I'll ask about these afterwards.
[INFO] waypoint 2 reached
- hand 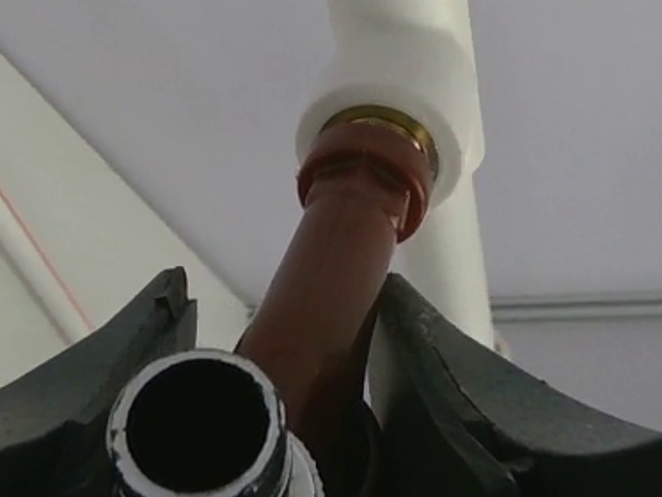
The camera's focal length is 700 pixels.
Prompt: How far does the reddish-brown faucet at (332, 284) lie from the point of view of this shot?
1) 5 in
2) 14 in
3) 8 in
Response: 1) 5 in

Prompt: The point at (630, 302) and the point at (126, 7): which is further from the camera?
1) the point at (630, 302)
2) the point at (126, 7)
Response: 1) the point at (630, 302)

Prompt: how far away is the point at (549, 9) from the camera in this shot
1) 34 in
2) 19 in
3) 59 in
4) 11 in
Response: 2) 19 in

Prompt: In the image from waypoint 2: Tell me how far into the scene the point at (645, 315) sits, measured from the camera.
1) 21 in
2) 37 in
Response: 2) 37 in

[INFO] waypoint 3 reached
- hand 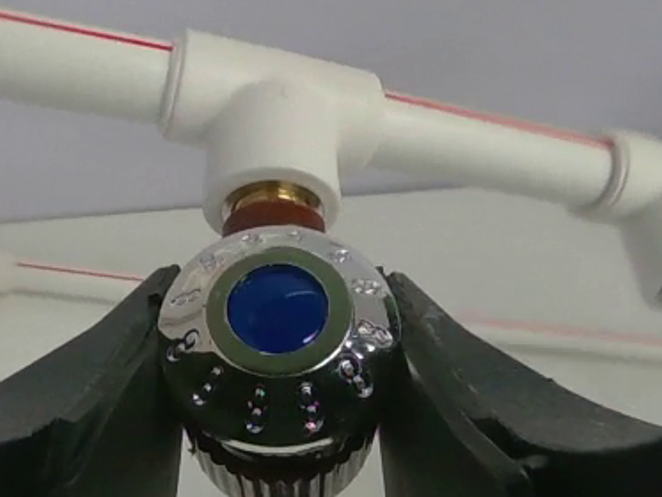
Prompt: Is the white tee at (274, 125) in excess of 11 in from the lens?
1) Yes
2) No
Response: 2) No

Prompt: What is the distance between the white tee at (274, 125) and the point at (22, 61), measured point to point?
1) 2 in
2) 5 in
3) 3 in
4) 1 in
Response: 3) 3 in

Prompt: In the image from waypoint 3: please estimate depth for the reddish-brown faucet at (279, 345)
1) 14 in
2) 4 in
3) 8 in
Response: 2) 4 in

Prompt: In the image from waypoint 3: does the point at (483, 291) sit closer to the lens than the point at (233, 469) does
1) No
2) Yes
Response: 1) No

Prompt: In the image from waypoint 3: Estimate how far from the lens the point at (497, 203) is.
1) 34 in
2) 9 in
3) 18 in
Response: 1) 34 in

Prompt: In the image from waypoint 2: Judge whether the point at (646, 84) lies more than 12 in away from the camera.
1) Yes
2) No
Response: 1) Yes

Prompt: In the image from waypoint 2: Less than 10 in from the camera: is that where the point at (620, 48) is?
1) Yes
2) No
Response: 2) No

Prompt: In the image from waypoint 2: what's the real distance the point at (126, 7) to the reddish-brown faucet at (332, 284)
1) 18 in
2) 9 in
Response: 1) 18 in

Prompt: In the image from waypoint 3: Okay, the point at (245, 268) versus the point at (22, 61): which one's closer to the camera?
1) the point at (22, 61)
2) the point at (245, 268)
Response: 2) the point at (245, 268)

